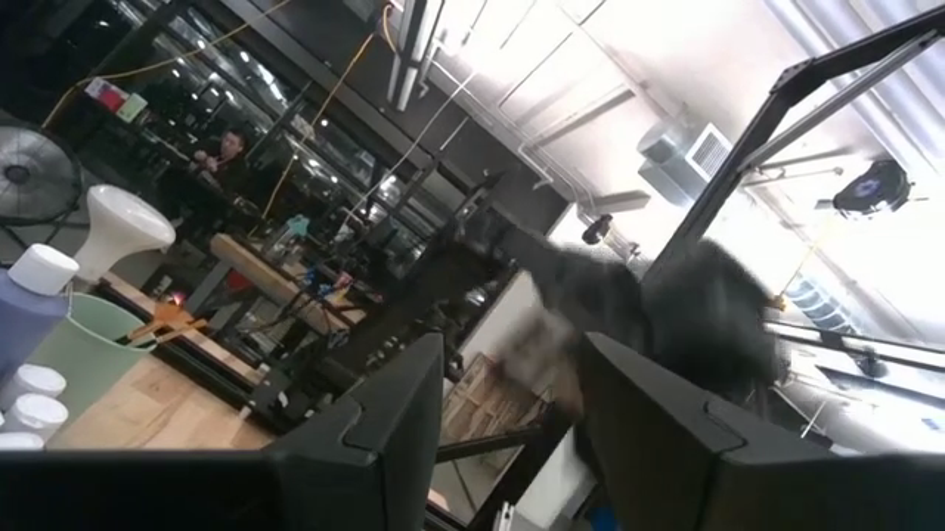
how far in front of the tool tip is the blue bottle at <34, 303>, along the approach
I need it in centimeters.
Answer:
About 16.6 cm.
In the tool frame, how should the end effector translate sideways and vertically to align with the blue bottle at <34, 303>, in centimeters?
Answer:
Left 27.9 cm and down 6.2 cm.
